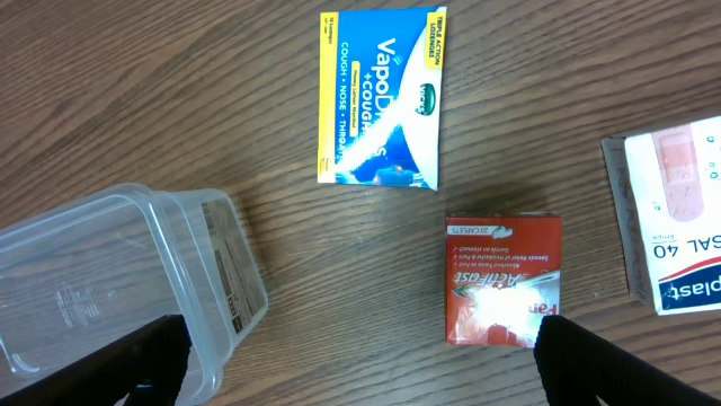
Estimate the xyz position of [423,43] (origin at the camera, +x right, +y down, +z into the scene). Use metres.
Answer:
(0.041, -0.098, 0.225)

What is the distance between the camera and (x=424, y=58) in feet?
0.74

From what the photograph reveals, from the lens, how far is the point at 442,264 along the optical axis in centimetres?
27.0

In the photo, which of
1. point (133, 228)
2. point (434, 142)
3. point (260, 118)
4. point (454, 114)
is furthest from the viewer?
point (133, 228)

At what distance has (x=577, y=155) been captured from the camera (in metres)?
0.24

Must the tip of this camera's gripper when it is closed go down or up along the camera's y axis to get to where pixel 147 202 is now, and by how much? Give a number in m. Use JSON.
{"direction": "up", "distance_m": 0.034}

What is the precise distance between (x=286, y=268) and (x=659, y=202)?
0.827 ft

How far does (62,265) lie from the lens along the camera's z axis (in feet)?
1.11

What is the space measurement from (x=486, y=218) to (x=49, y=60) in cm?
38.3

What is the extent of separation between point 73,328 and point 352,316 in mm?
275

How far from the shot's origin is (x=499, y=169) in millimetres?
254

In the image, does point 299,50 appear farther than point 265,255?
No

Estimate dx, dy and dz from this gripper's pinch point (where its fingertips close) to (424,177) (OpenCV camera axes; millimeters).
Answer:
(44, -50, 144)

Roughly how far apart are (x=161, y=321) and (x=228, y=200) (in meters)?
0.21

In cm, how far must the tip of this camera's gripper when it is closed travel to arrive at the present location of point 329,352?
22.2

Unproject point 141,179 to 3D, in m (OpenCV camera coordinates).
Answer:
(-0.185, -0.019, 0.312)

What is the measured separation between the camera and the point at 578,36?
0.23 metres

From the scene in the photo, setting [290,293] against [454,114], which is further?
[290,293]

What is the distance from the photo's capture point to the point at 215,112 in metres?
0.29

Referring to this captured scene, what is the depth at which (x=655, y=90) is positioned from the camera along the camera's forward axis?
0.23 meters

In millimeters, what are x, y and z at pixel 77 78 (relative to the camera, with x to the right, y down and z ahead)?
(-241, -106, 311)

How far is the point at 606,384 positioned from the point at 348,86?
8.21 inches

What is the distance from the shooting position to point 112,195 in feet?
0.66

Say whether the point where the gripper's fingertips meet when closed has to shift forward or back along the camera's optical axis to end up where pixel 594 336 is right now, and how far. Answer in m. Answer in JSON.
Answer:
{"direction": "back", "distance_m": 0.018}

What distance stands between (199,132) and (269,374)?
0.21m

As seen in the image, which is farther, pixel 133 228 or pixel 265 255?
pixel 133 228

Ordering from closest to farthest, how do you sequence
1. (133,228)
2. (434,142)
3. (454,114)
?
(434,142) → (454,114) → (133,228)
